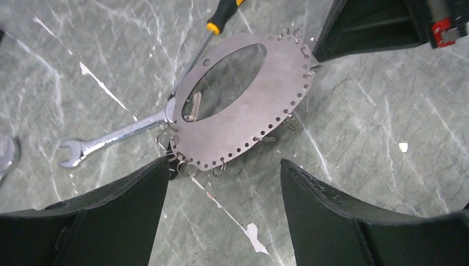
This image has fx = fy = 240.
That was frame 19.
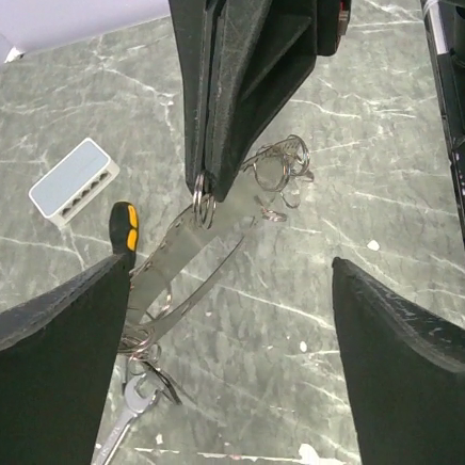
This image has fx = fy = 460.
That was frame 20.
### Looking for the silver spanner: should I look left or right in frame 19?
left

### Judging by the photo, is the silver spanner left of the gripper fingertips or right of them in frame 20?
left

